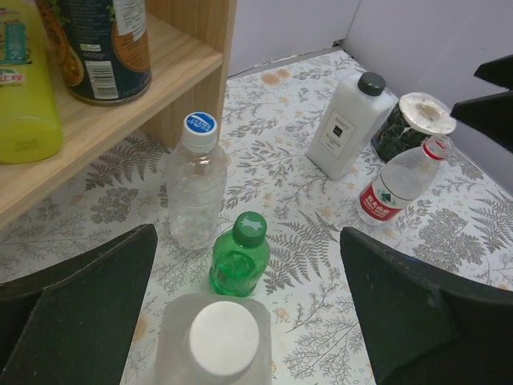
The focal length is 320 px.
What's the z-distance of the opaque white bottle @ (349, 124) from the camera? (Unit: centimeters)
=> The opaque white bottle @ (349, 124) is at a depth of 45.8cm.
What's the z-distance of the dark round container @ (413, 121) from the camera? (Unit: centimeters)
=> The dark round container @ (413, 121) is at a depth of 51.1cm.
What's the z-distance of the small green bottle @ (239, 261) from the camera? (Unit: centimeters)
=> The small green bottle @ (239, 261) is at a depth of 30.9cm.
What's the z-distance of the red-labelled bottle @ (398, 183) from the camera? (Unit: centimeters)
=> The red-labelled bottle @ (398, 183) is at a depth of 42.5cm.
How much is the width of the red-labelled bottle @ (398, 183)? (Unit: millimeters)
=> The width of the red-labelled bottle @ (398, 183) is 60mm.
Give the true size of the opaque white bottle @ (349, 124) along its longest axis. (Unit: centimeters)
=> The longest measurement of the opaque white bottle @ (349, 124) is around 17.8cm.
